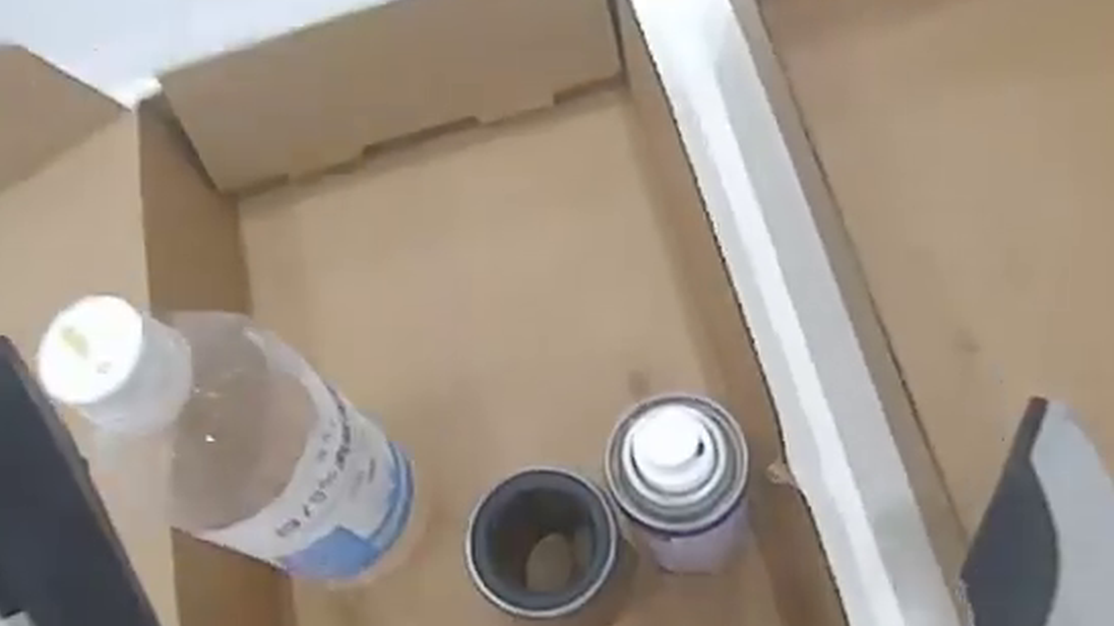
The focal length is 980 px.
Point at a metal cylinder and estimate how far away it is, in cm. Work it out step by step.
Position in the image: (671, 464)
Edges: (608, 482), (747, 482)
Span in pixels = 747 - 608 = 139 px
Real span ~ 4.1 cm
Depth = focal length * real span / span in pixels = 980 * 4.1 / 139 = 28.9 cm
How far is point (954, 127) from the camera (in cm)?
42.5
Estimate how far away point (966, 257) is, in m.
0.402
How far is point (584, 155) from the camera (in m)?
0.452
